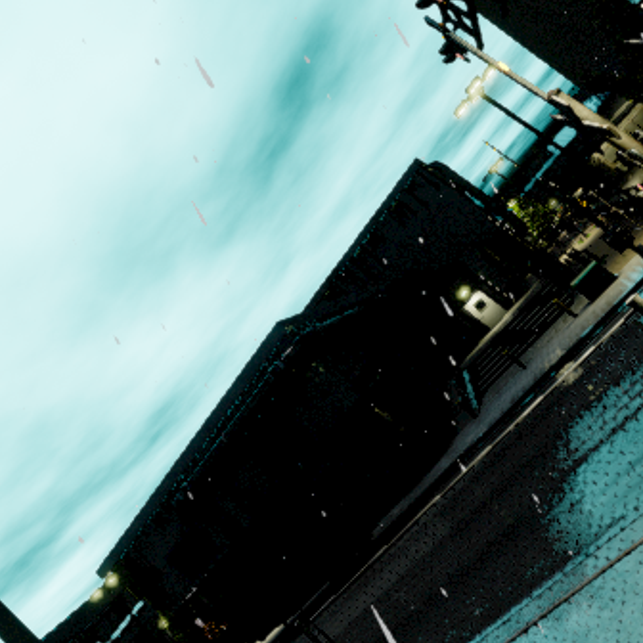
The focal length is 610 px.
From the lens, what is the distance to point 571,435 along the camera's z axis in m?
17.3

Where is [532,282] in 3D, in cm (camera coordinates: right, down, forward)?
(1399, -228, 4536)

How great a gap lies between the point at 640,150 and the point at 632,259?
21356mm

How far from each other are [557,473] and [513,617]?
5.71 meters

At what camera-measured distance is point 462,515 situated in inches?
790

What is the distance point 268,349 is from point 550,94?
24.2 m

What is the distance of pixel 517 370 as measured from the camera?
32102 mm

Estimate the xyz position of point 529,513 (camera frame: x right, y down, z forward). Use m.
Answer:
(4.81, 4.72, 15.15)

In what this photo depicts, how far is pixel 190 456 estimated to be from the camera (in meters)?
34.8

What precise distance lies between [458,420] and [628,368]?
16117 mm

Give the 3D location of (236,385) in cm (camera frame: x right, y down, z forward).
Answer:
(-493, 372, 3331)

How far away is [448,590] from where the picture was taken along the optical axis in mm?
15465

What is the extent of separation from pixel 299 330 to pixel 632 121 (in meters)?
17.7

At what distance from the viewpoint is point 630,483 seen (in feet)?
39.6

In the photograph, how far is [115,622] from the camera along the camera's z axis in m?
55.2

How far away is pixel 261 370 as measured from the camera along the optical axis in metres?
33.6

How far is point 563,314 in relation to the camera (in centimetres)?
3355
